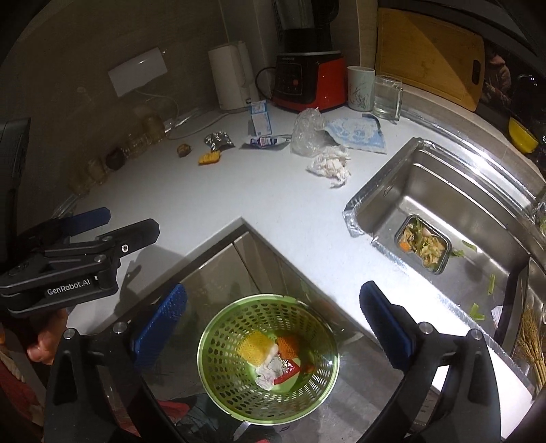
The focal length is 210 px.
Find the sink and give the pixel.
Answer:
(454,204)

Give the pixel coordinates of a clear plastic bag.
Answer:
(307,131)

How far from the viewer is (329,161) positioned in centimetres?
35.3

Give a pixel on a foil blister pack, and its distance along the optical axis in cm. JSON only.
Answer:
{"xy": [218, 140], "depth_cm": 48.1}

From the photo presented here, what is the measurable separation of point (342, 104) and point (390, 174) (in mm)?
349

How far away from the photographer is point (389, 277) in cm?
23.1

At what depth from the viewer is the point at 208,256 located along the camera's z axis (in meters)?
0.346

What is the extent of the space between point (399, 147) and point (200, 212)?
450 millimetres

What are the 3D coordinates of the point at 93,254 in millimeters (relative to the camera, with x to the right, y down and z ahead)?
(-97, 16, 83)

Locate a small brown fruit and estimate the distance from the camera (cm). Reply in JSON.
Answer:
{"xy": [183, 150], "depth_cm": 48.3}

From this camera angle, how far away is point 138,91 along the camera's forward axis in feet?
1.621

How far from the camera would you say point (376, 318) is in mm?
86

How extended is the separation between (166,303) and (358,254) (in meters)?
0.238

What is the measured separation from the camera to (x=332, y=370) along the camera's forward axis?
293mm

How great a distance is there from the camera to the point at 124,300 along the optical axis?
259 mm

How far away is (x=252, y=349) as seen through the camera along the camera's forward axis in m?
0.502

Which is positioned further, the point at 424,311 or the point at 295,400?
the point at 295,400

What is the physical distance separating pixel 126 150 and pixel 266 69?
0.552 m

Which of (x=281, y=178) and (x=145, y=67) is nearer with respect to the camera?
(x=281, y=178)

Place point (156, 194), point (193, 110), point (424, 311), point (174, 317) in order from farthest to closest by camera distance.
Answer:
point (193, 110), point (156, 194), point (424, 311), point (174, 317)

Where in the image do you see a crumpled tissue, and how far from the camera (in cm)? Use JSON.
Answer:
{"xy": [329, 165], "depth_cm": 34.3}

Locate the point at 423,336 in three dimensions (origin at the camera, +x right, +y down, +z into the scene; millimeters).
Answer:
(60, 44, 58)

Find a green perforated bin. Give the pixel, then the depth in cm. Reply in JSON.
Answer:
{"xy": [225, 361], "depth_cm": 41.6}
